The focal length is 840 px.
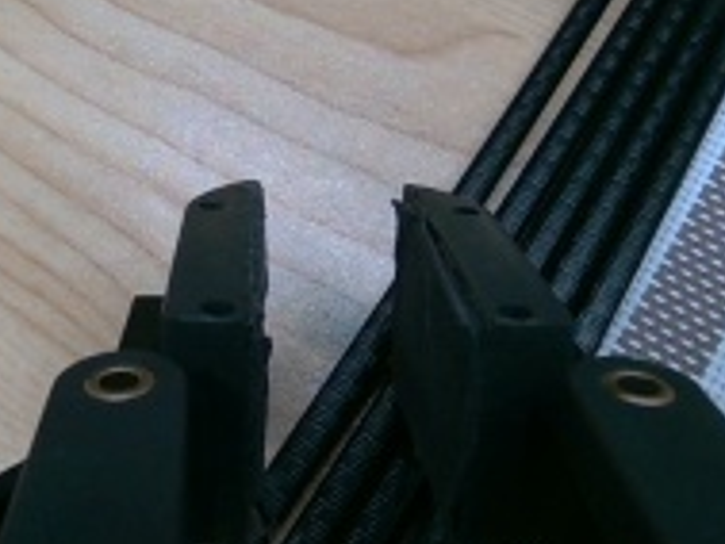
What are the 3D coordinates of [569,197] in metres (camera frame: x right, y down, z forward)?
(0.029, -0.011, 0.125)

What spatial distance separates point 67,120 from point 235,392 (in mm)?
75

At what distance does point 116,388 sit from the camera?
0.228ft

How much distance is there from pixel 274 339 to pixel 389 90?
0.151 ft

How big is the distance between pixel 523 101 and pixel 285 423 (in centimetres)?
6.3

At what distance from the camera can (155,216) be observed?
124 mm

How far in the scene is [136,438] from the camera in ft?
0.207

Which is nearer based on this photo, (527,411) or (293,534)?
(527,411)

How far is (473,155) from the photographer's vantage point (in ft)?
0.429

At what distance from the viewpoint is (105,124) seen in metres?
0.131

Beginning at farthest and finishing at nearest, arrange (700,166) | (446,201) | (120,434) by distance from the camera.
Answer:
(700,166) → (446,201) → (120,434)

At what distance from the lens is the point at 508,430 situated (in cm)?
7.7

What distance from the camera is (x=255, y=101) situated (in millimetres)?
133

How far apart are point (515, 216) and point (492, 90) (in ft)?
0.081

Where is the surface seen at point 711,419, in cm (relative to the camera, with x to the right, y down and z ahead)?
(2.7, 1.2, 7.0)

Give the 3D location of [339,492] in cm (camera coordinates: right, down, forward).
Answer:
(-0.3, 2.7, 10.6)

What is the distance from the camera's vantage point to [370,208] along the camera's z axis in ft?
0.414

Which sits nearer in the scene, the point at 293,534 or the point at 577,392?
the point at 577,392

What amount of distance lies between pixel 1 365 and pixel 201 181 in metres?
0.040

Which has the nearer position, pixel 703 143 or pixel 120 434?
pixel 120 434

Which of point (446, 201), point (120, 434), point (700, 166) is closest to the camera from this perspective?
point (120, 434)

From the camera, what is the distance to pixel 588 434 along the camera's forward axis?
69 millimetres
